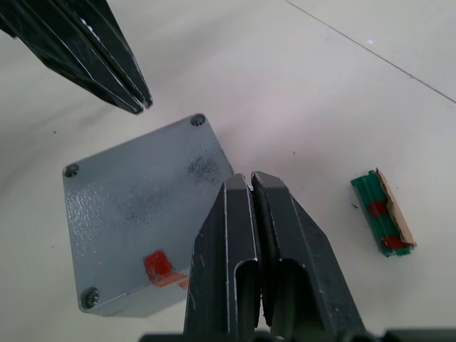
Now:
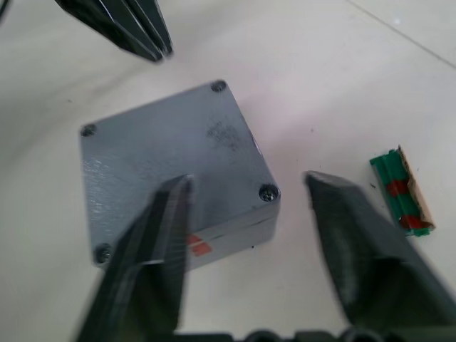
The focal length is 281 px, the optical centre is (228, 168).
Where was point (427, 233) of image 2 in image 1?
[408, 252]
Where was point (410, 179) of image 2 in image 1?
[389, 201]
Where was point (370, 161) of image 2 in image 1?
[351, 182]
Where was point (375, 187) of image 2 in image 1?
[358, 207]
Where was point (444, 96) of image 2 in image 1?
[417, 114]
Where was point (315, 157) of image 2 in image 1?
[298, 180]
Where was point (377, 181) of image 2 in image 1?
[358, 202]
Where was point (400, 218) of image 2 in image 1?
[381, 238]
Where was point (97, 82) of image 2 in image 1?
[82, 112]
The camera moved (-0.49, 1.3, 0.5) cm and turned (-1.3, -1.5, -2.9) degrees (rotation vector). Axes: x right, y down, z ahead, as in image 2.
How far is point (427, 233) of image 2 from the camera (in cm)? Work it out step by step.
In image 1: (408, 252)
Lens distortion: small
Corrected for the turn = (408, 252) rotated by (1.3, 1.5, 2.9) degrees = (413, 256)
Parallax in y = 256 - 233 = 23 px
Pixels from centre = 256 - 168 = 88 px
Depth = (focal length * move down - pixels from centre * move ahead) / parallax = (281 * 1.3 - 88 * 0.5) / 23 = (365.3 - 44) / 23 = 321.3 / 23 = 14.0 cm
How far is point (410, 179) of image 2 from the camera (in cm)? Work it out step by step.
In image 1: (389, 201)
Lens distortion: small
Corrected for the turn = (389, 201) rotated by (1.3, 1.5, 2.9) degrees = (397, 203)
Parallax in y = 203 - 179 = 24 px
Pixels from centre = 203 - 168 = 35 px
Depth = (focal length * move down - pixels from centre * move ahead) / parallax = (281 * 1.3 - 35 * 0.5) / 24 = (365.3 - 17.5) / 24 = 347.8 / 24 = 14.5 cm
